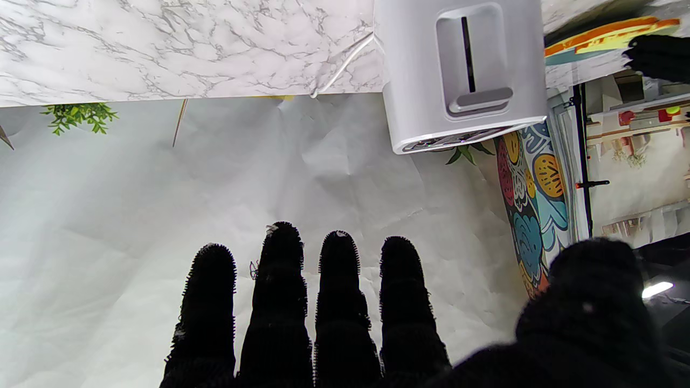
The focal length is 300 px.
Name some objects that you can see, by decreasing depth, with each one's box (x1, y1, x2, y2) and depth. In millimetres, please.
green plant: [627, 154, 646, 169], 2450 mm
green plant: [42, 102, 119, 136], 588 mm
white toaster: [374, 0, 547, 154], 246 mm

